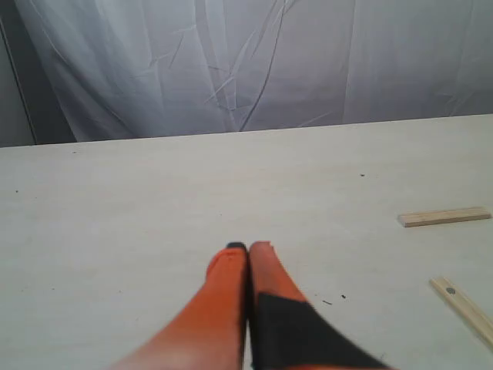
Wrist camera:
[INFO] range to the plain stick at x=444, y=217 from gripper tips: 410mm
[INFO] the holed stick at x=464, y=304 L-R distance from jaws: 195mm to the right
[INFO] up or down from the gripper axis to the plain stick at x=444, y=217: down
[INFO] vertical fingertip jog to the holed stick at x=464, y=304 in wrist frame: 164mm down
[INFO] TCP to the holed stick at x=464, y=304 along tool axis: 178mm
